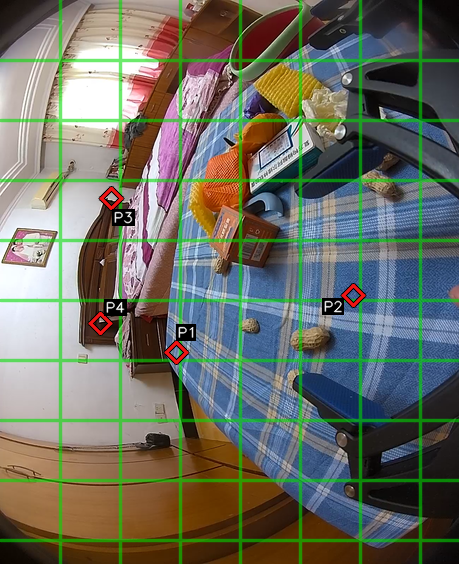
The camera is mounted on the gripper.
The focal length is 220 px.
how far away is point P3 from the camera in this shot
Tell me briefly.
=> About 272.4 cm.
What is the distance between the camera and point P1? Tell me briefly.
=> Approximately 41.6 cm.
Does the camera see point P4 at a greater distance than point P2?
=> Yes
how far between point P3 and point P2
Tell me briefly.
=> ~349.1 cm
